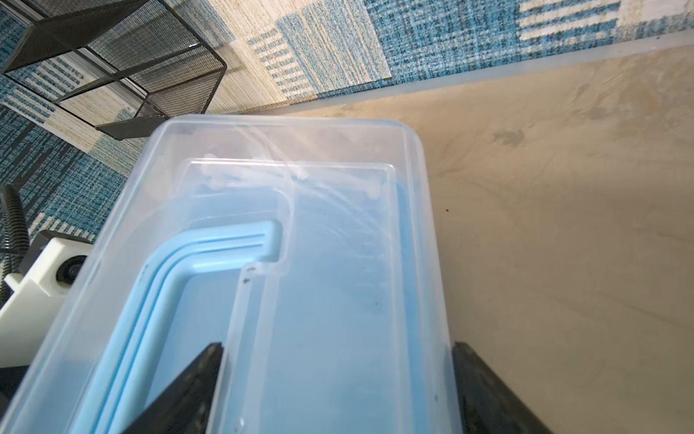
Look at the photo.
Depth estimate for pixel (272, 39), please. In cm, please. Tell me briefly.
Pixel (272, 39) is at a depth of 38.1 centimeters.

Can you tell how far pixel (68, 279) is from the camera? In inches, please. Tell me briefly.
Pixel (68, 279) appears at a camera distance of 7.2 inches.

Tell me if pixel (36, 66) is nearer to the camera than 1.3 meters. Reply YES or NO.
YES

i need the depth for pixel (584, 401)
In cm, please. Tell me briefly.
The camera is separated from pixel (584, 401) by 15.4 centimeters.

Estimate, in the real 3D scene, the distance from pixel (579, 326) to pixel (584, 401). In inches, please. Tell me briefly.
Taking depth into account, pixel (579, 326) and pixel (584, 401) are 1.4 inches apart.

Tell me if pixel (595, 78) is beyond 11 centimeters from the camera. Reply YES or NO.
YES

